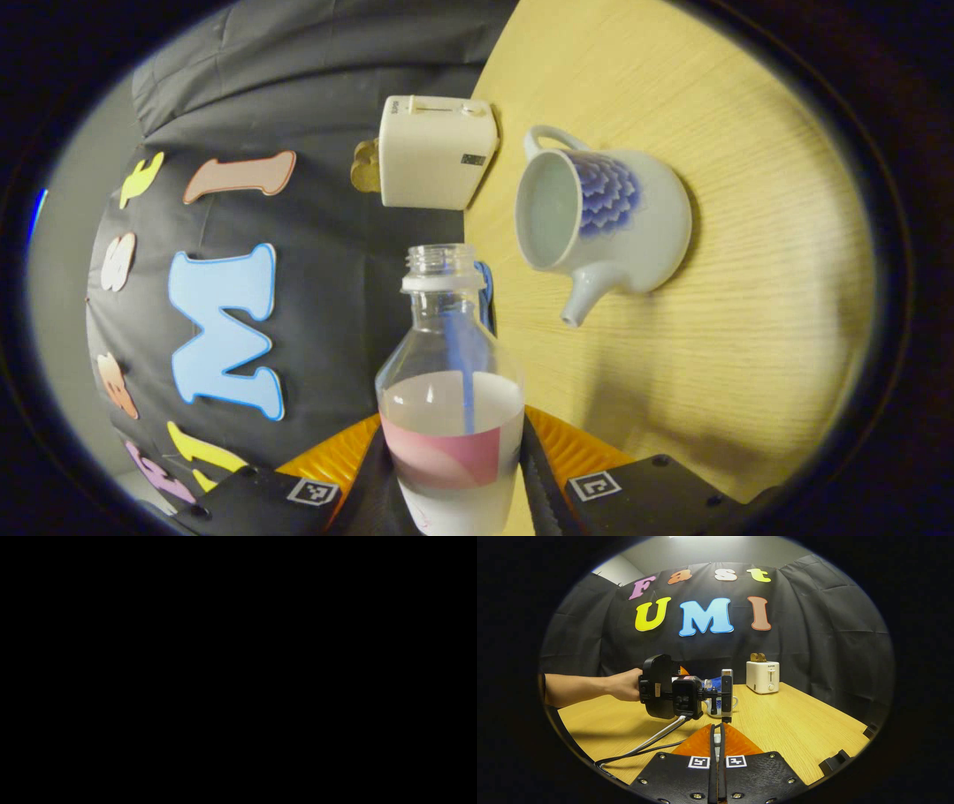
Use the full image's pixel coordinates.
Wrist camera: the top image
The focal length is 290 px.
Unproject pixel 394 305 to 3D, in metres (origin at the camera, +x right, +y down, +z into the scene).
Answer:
(-0.154, 0.078, 0.508)

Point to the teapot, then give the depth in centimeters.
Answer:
(605, 222), 10.9 centimeters

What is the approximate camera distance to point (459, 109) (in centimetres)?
32.2

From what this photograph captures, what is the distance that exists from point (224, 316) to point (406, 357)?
56.0cm

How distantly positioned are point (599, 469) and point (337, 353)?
49.8cm

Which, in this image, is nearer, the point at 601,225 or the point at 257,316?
the point at 601,225

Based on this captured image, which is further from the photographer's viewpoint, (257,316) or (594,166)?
(257,316)

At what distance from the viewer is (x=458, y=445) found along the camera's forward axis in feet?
0.28

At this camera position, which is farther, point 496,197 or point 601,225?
point 496,197

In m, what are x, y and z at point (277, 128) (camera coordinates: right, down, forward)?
(-0.507, -0.439, 0.520)

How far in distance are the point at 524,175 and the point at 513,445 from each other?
154 mm

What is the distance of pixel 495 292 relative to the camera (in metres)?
0.41

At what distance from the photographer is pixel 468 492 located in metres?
0.08

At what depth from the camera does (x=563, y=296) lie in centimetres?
24.9

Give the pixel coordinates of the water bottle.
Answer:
(451,407)

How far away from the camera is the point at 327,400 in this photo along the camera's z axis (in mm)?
422

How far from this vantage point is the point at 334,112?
57.5 cm

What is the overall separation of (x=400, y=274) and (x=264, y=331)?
0.30 metres

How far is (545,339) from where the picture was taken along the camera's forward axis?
277 mm
